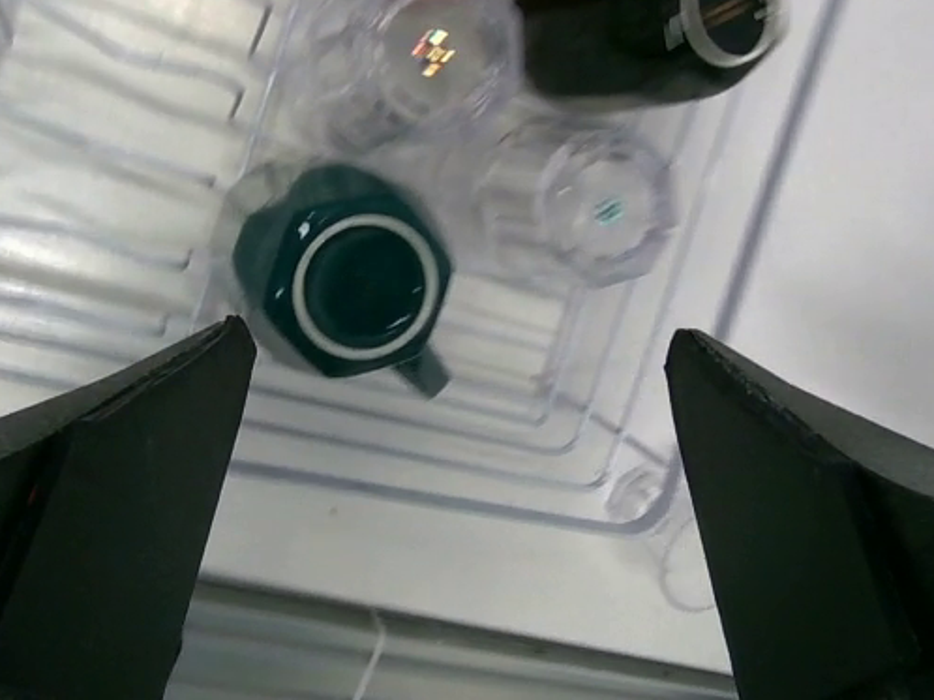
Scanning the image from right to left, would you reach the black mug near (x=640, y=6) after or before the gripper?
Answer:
Before
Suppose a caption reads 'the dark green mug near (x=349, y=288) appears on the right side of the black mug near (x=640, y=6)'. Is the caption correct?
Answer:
No
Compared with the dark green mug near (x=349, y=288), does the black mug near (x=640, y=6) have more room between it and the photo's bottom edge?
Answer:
Yes
